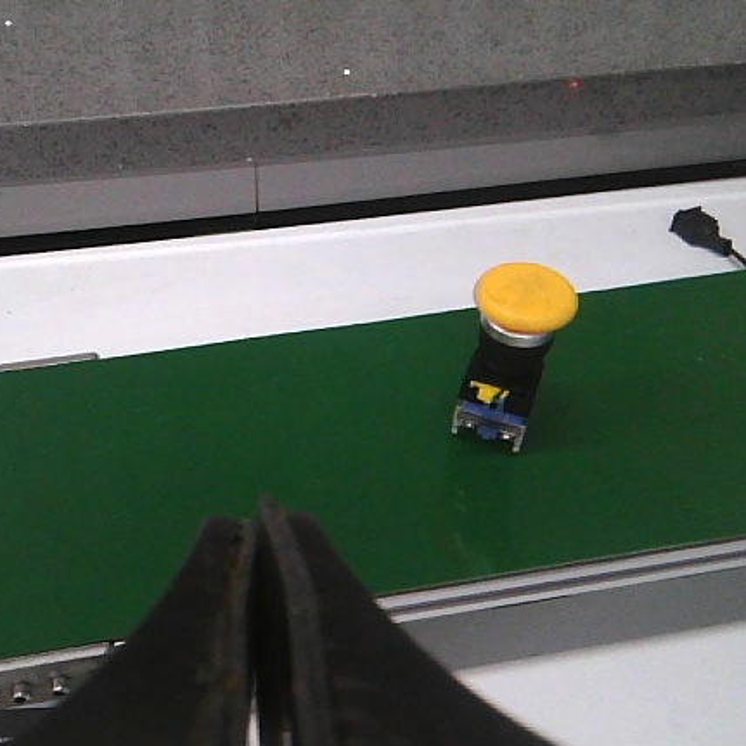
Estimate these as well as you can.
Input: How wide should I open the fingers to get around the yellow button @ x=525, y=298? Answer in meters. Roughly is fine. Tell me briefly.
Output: The real-world width of the yellow button @ x=525, y=298 is close to 0.04 m.
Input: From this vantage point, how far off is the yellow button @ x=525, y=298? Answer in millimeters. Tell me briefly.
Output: The yellow button @ x=525, y=298 sits 310 mm from the camera.
